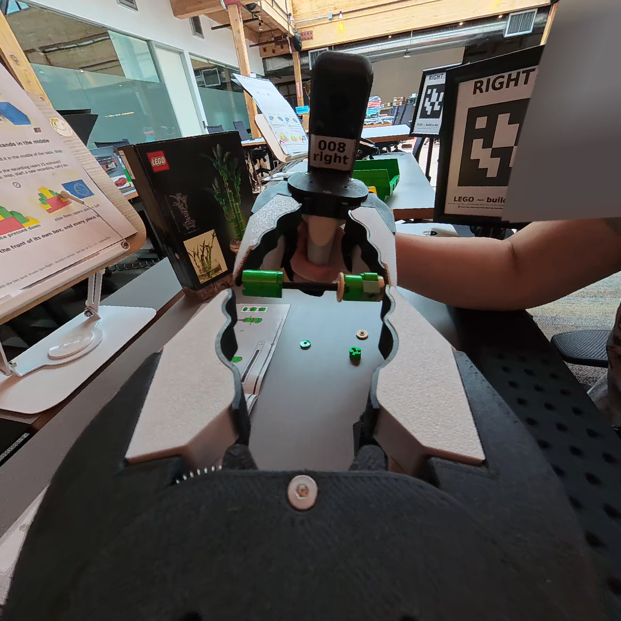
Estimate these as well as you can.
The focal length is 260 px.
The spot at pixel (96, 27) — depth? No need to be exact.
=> about 3.9 metres
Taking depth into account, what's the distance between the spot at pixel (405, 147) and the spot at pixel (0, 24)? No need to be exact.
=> about 3.3 metres
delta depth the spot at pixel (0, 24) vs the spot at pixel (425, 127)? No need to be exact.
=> about 0.4 metres
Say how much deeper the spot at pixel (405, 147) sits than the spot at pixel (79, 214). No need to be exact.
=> about 2.3 metres
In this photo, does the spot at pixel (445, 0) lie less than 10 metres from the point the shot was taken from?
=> yes
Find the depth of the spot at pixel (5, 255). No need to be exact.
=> about 0.3 metres
